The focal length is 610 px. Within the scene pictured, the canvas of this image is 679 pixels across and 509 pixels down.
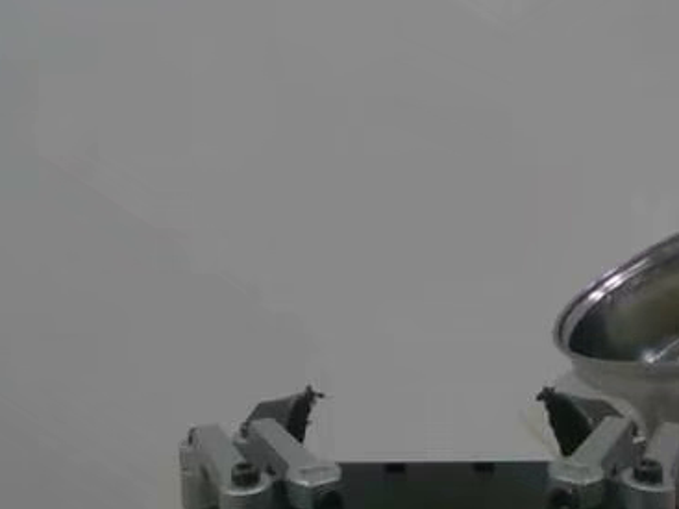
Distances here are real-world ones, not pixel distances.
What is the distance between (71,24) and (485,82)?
39.3cm

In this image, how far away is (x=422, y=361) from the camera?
600mm

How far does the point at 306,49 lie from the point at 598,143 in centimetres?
29.7

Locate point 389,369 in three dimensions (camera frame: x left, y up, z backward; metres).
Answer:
(-0.051, -0.114, -0.602)

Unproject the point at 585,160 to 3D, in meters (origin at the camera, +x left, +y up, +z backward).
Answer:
(-0.241, 0.092, -0.577)

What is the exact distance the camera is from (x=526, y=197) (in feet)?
1.91

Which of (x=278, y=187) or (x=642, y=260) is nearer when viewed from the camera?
(x=642, y=260)

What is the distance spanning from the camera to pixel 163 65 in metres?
0.59

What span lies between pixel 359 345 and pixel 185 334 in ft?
0.56

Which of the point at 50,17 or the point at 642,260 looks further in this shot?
the point at 50,17

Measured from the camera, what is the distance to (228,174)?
596 millimetres

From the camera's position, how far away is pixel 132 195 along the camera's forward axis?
23.72 inches

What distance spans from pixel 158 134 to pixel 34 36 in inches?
5.68

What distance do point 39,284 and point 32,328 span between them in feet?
0.15

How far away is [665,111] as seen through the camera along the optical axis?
0.57 metres

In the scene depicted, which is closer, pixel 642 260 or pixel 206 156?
pixel 642 260

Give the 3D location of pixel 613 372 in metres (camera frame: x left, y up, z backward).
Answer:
(-0.129, -0.056, -0.276)

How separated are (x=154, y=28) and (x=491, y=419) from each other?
498 millimetres

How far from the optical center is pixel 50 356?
2.032 feet

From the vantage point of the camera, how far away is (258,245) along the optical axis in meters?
0.60

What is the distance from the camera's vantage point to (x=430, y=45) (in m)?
0.58
